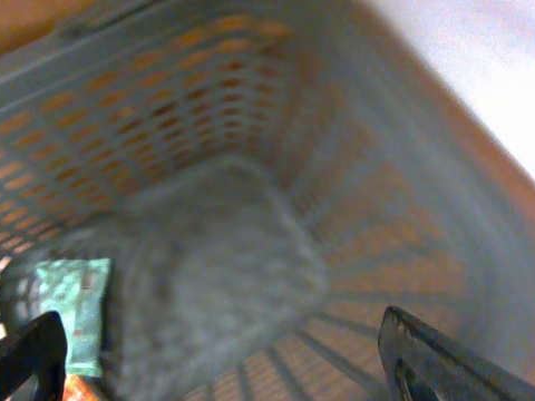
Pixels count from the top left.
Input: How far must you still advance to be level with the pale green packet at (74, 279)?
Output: Estimated 27.2 cm.
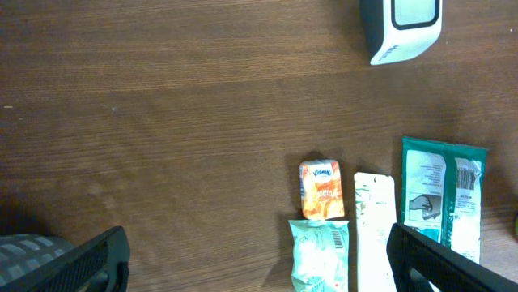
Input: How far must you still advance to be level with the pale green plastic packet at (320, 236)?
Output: Estimated 18.7 cm.
